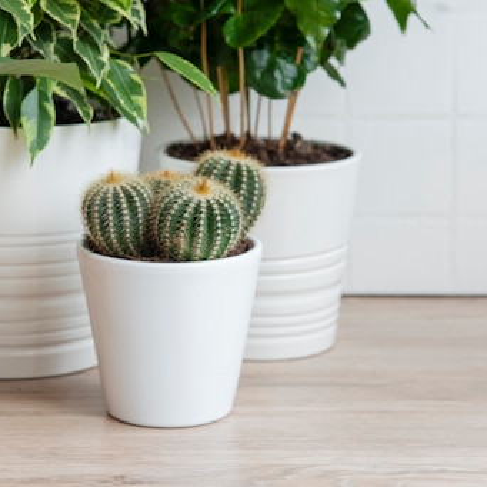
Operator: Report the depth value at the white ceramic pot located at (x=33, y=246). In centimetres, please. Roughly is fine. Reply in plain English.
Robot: 101 cm or so.
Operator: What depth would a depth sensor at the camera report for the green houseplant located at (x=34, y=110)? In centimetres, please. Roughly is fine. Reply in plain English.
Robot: Somewhere near 98 cm.
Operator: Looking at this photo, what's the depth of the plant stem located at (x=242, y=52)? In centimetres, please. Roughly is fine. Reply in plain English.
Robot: About 104 cm from the camera.
